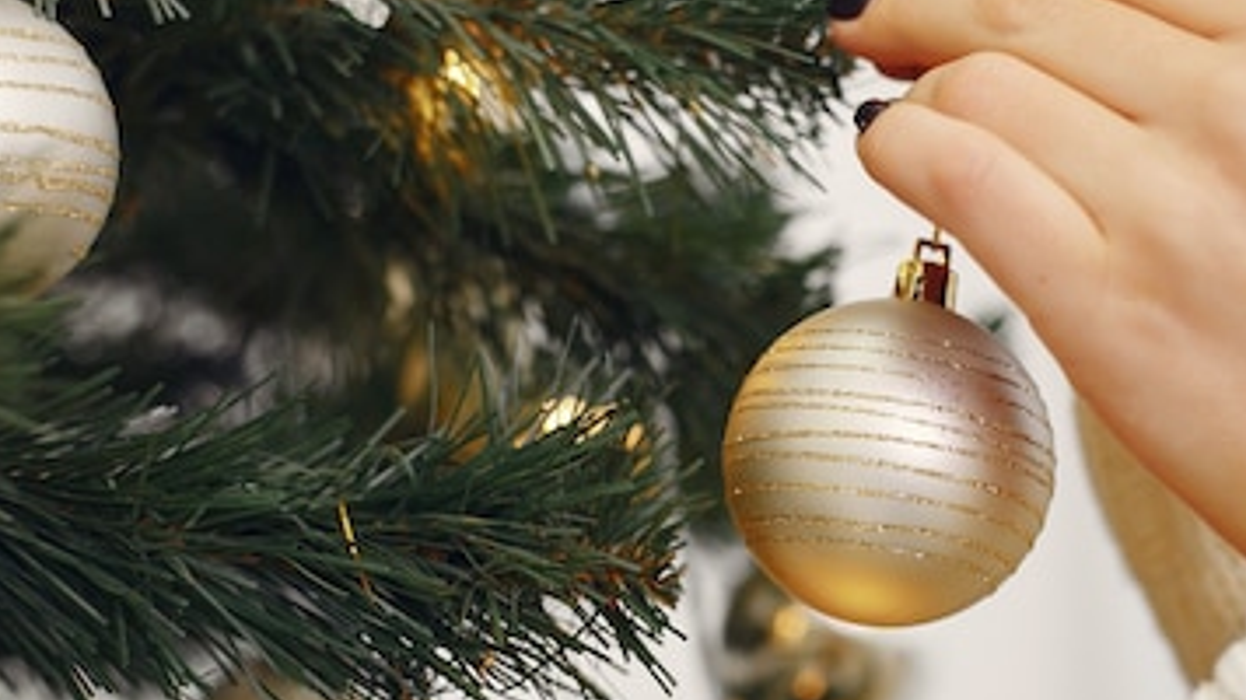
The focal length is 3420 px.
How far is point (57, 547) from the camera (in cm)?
55.2
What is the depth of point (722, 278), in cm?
75.1
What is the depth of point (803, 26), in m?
0.676
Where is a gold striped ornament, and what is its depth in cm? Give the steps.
Pixel: (890, 456)
Opposite edges: (855, 621), (936, 239)
Span in the image = √((936 - 855)² + (621 - 239)²) = 390 px
Physical span ≈ 7.1 cm
Distance = focal length · physical span / span in the image = 3420 · 7.1 / 390 = 62.3 cm
